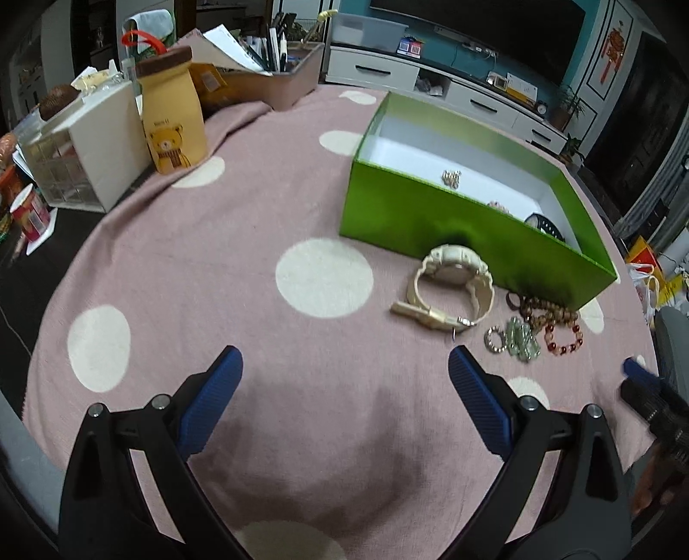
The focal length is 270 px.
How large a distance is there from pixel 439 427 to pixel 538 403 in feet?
0.321

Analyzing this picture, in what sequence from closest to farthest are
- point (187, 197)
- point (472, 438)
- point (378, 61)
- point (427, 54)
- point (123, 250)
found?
1. point (472, 438)
2. point (123, 250)
3. point (187, 197)
4. point (378, 61)
5. point (427, 54)

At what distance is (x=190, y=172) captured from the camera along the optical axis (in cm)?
23.9

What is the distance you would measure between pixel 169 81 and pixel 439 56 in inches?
83.55

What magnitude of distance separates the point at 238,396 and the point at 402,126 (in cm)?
34.7

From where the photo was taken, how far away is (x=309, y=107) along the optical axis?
1.211ft

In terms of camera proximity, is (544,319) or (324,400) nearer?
(324,400)

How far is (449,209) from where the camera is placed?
0.167 meters

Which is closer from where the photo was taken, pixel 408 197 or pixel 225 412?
pixel 225 412

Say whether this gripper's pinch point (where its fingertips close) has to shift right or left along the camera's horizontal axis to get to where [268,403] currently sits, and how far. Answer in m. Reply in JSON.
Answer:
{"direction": "left", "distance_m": 0.044}

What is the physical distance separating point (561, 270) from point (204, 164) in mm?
374

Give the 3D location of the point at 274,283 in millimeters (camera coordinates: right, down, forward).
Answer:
(-49, 8, 184)

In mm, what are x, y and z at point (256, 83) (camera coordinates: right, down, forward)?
(-131, -281, 302)

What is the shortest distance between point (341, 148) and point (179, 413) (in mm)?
313

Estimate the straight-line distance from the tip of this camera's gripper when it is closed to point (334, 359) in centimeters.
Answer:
3.6

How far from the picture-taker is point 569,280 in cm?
17.8

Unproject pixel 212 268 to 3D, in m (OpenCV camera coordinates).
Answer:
(-0.099, -0.004, 0.181)

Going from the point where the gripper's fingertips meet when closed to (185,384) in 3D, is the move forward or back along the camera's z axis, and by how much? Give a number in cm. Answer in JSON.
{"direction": "back", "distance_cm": 5.5}

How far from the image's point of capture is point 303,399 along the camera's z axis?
143 millimetres

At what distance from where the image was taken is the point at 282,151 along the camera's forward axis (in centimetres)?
28.0

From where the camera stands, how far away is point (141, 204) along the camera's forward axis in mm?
197

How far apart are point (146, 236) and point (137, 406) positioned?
0.144m

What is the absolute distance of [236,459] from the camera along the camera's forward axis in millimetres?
114

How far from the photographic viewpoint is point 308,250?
0.672 feet

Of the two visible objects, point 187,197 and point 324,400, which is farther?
point 187,197

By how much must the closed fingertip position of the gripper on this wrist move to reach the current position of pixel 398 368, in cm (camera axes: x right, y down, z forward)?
(3.6, 2.7, 3.2)

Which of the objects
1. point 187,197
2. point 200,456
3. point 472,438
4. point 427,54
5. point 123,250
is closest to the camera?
point 200,456
